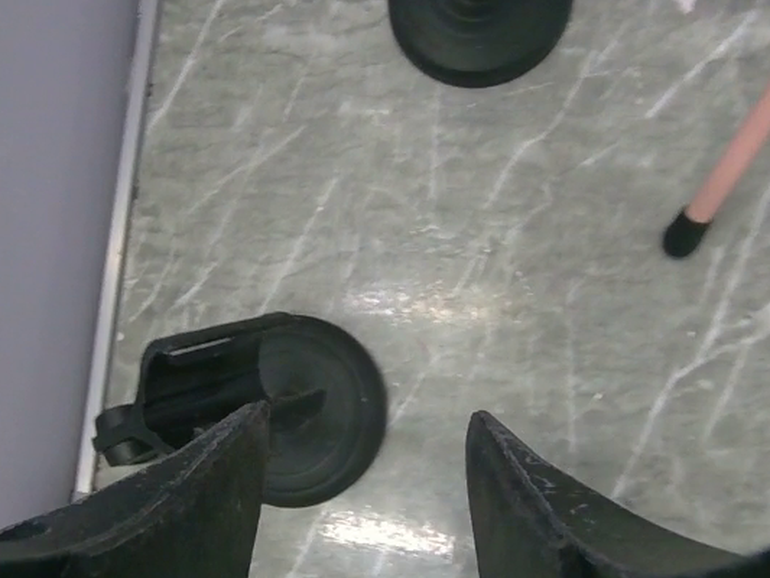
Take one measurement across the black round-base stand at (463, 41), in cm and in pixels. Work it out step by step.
Actual span ≈ 9.4 cm
Opposite edges: (398, 41), (558, 41)
Apparent span = 558 − 398 = 160 px
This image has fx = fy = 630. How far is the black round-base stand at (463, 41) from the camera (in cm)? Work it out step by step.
Distance from the camera = focal length × actual span ÷ apparent span = 630 × 9.4 ÷ 160 = 37.0 cm
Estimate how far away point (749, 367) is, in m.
0.34
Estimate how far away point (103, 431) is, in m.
0.20
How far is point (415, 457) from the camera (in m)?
0.37
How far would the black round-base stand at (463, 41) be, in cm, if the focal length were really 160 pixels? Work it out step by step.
Distance from the camera = focal length × actual span ÷ apparent span = 160 × 9.4 ÷ 160 = 9.4 cm
